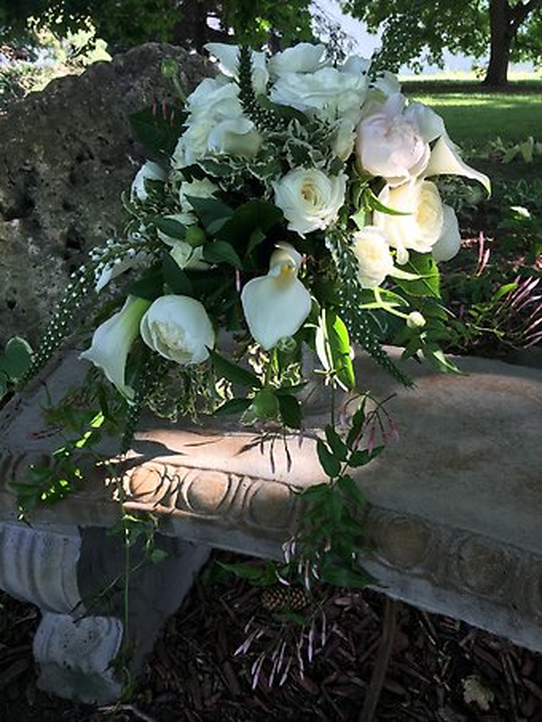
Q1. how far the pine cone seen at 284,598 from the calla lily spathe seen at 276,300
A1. 516 mm

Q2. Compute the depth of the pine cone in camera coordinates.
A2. 1480 mm

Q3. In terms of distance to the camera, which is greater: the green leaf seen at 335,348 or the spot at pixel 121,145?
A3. The spot at pixel 121,145

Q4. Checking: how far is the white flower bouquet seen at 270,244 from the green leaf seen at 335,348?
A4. 118 mm

